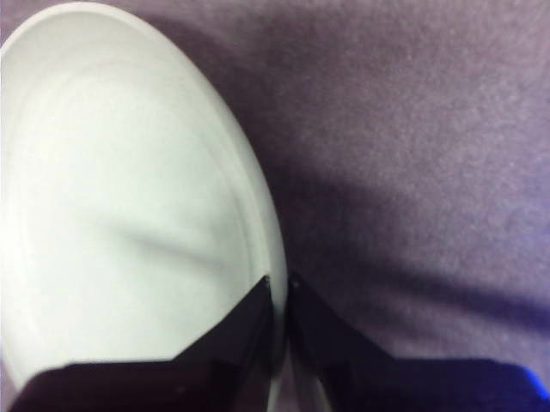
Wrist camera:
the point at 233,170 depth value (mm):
144
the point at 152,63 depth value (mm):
150
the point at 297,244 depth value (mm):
151
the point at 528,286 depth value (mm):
118
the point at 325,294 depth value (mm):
147
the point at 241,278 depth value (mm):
149
